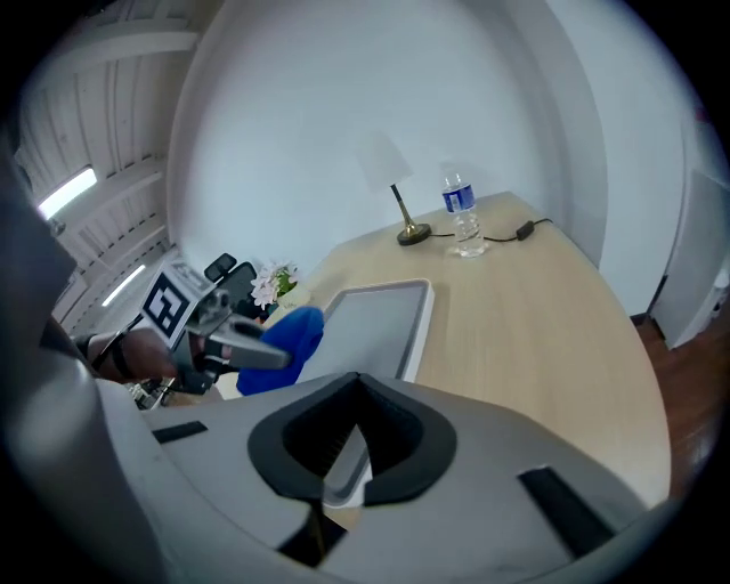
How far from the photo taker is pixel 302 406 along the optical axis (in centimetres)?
6.4

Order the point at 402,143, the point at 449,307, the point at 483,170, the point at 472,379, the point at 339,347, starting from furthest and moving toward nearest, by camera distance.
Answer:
the point at 402,143
the point at 483,170
the point at 339,347
the point at 449,307
the point at 472,379

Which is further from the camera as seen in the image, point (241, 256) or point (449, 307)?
point (241, 256)

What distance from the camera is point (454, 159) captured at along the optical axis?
1.901ft

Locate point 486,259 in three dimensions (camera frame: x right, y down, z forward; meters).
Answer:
(0.281, -0.068, 0.336)

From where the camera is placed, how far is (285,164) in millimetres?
881

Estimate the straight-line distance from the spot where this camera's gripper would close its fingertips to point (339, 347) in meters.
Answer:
0.237

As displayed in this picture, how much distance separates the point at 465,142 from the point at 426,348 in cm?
81.7

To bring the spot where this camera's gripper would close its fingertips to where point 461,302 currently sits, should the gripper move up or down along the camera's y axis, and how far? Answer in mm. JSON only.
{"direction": "up", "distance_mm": 29}

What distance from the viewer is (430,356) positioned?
237 millimetres

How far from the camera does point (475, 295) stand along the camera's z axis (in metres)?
0.280

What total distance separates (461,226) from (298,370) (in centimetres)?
41.6

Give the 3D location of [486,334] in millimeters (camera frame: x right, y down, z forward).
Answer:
(182, 66, 215)

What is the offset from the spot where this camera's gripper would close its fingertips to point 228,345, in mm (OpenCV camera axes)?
(-138, 8, 49)

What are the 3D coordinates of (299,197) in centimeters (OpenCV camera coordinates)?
(-40.2, -59.0, 99.6)

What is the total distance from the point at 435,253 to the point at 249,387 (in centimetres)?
50.6

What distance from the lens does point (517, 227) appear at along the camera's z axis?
35.8cm

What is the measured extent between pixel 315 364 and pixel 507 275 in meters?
0.415

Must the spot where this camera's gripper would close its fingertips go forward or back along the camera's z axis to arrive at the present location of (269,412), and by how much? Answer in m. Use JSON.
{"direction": "back", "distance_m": 0.049}

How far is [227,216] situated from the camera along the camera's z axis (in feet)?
4.588

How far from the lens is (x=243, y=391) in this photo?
0.584 feet

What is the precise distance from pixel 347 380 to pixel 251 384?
17.4 cm

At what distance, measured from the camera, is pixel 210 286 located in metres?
0.185

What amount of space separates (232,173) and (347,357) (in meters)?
1.693

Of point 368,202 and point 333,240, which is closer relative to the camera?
point 368,202

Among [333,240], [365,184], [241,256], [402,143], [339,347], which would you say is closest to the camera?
[339,347]
